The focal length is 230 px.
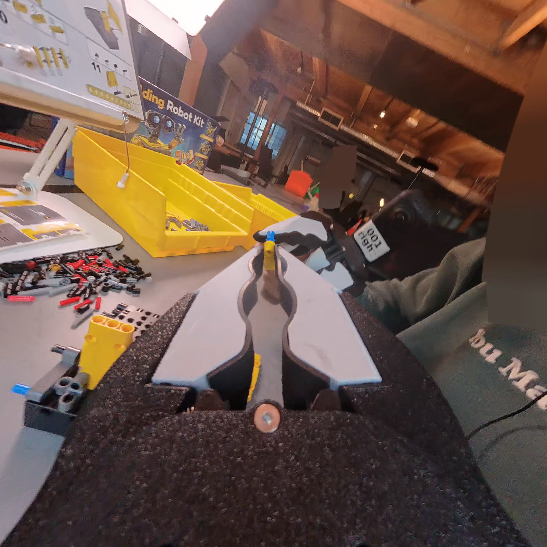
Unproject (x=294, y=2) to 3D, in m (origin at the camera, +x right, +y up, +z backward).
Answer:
(0.303, 3.860, -3.271)

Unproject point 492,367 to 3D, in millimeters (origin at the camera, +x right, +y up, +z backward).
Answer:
(191, -81, -200)

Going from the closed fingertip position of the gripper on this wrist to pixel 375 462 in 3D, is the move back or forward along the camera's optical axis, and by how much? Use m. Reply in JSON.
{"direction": "back", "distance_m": 0.107}

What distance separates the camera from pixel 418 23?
9.118 feet

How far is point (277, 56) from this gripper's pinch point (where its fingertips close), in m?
6.60

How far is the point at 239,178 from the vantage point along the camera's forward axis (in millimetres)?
1044

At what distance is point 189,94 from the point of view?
356.9 cm

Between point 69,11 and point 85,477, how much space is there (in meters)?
0.39

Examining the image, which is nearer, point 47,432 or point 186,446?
point 186,446

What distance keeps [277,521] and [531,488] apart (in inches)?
8.34

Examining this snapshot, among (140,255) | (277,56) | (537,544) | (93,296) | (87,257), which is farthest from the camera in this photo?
(277,56)

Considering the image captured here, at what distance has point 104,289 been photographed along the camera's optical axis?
25.5cm

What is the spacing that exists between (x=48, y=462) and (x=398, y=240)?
12.50 inches

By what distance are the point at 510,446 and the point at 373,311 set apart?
24.3cm

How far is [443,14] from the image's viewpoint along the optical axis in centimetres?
274.2

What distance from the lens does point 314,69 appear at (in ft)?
15.30

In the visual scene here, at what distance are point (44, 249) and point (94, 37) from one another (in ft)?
0.81

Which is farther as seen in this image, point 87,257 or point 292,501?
point 87,257

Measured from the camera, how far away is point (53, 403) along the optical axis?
13.8 cm

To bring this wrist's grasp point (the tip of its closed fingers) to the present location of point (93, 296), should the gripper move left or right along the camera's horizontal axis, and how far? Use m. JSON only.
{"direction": "left", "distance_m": 0.190}

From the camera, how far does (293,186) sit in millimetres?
3111

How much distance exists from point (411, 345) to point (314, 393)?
0.27m

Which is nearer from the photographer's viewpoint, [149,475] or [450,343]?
[149,475]

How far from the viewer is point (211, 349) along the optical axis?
0.07m

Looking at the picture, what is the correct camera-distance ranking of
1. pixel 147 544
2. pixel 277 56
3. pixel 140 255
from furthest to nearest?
pixel 277 56, pixel 140 255, pixel 147 544

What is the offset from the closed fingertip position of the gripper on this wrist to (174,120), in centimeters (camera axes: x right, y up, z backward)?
(-22.7, 33.7, -37.4)

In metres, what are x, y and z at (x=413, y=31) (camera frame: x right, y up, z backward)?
(1.721, 2.969, -2.815)
